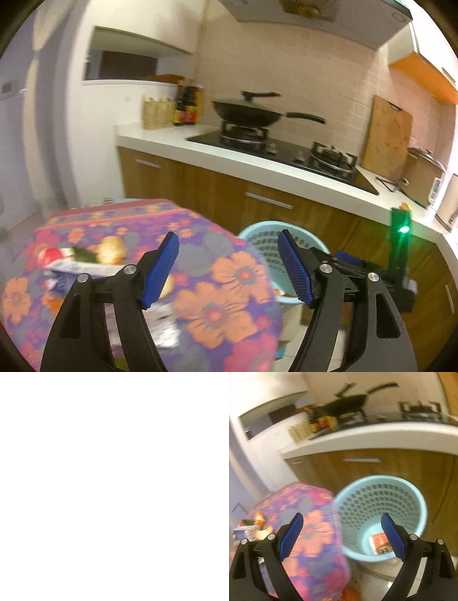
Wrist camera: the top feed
depth of the light blue perforated trash basket at (259, 228):
500 millimeters
depth of the black wok at (249, 113):
630 millimeters
depth of the point at (110, 110):
575 millimeters
depth of the basket run wooden cabinets at (269, 217):
542 millimeters
depth of the white counter at (258, 163):
498 millimeters
depth of the flowered cloth at (226, 289):
254 millimeters
